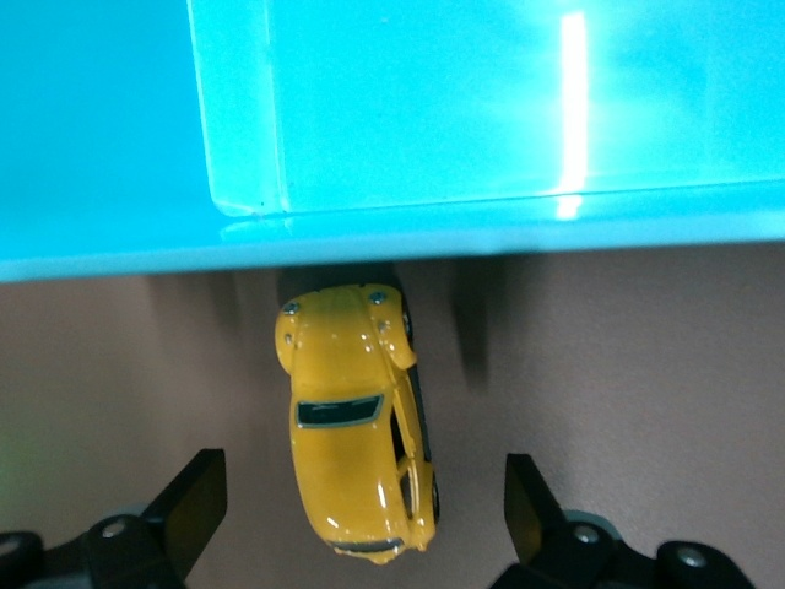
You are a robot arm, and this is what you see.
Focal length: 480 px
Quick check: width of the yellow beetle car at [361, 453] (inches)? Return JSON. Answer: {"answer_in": 1.9}
